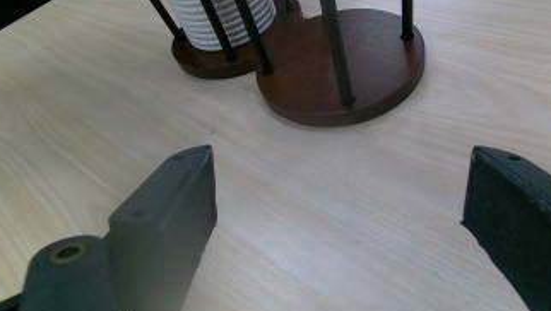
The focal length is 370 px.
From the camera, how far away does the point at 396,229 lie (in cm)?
15.9

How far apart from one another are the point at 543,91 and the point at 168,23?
258mm

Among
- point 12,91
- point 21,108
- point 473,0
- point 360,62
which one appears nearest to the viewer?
point 360,62

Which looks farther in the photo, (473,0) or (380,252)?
(473,0)

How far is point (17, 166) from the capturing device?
276mm

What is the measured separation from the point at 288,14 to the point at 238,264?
0.637ft

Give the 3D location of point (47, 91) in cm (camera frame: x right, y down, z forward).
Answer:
(-19.8, -5.6, 33.9)

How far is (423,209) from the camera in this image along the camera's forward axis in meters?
0.161

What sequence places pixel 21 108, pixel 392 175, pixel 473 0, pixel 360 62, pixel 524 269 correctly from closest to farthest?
pixel 524 269 → pixel 392 175 → pixel 360 62 → pixel 473 0 → pixel 21 108

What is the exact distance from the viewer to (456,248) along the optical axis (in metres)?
0.146

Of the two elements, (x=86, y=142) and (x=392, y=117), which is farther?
(x=86, y=142)

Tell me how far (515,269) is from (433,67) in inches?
6.52

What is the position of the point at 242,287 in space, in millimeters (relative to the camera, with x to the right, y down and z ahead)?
(-14, 57, 165)

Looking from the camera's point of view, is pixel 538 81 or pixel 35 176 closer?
pixel 538 81

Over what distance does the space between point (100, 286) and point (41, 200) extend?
0.222 metres

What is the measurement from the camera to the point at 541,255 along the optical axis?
6.8 centimetres

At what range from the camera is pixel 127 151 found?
0.250 metres

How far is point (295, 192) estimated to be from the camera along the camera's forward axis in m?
0.189

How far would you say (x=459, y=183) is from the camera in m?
0.163

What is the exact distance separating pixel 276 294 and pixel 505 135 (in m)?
0.131

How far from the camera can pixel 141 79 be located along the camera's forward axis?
30.5 centimetres

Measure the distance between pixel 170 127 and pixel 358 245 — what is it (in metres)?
0.152

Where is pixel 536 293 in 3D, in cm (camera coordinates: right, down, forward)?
(5.2, 2.8, 7.0)
